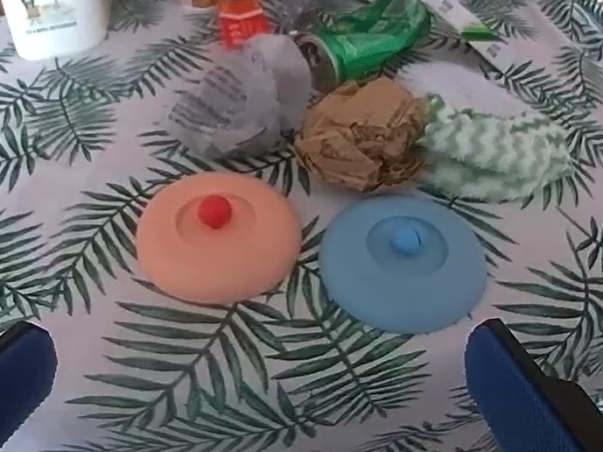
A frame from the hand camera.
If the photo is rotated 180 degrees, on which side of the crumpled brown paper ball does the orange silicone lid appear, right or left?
Right.
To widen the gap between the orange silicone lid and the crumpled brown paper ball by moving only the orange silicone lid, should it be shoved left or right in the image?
Left.
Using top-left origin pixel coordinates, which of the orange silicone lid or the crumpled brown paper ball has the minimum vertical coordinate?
The crumpled brown paper ball.
